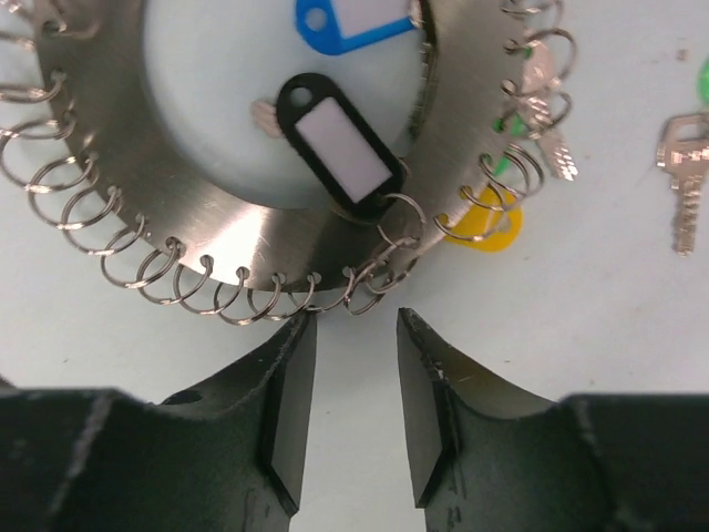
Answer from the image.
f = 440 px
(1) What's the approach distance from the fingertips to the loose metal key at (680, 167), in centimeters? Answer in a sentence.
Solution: The fingertips would draw even with the loose metal key at (680, 167) after a forward move of 5.0 centimeters.
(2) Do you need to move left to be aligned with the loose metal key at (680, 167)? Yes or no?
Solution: No
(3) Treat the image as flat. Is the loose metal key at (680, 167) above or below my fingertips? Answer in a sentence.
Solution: The loose metal key at (680, 167) appears above the fingertips in the image.
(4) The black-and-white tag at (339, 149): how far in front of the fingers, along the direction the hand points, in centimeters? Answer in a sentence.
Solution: For the fingertips to be even with the black-and-white tag at (339, 149), the arm must advance 3.2 centimeters.
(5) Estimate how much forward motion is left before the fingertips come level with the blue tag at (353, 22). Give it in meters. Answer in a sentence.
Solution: The gripper's remaining advance to be level with the blue tag at (353, 22) is 0.059 meters.
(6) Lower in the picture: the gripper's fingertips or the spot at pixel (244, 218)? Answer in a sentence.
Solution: The gripper's fingertips are lower in the picture.
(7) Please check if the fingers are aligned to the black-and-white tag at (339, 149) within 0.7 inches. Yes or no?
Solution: No
